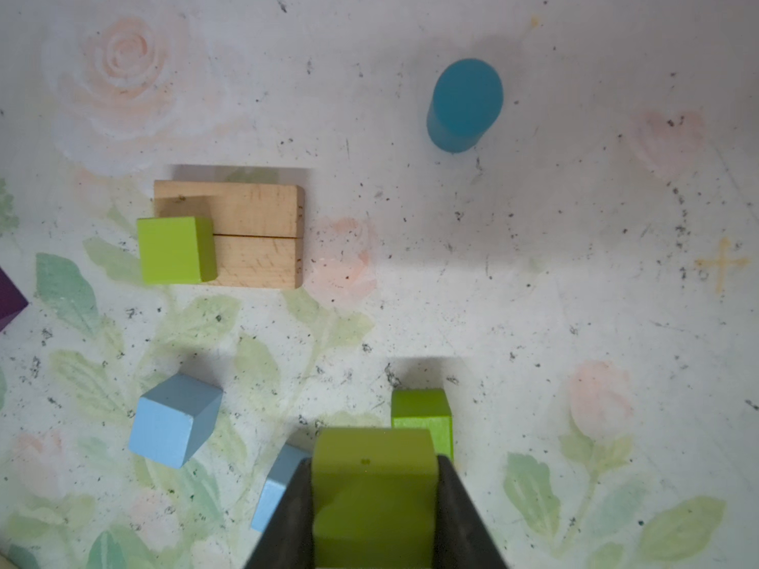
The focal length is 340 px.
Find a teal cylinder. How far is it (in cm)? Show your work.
Pixel: (467, 95)
Endpoints: (433, 95), (497, 116)
Span in pixels = √((497 - 433)² + (116 - 95)²) = 67 px
Physical span ≈ 2.9 cm
Depth = focal length × physical span / span in pixels = 340 × 2.9 / 67 = 14.7 cm
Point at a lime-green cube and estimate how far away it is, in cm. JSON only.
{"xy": [420, 408], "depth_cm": 17.3}
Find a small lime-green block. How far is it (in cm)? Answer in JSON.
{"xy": [178, 259], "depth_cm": 16.3}
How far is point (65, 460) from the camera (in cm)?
21.3
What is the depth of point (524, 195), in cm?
17.9
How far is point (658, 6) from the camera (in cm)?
16.6
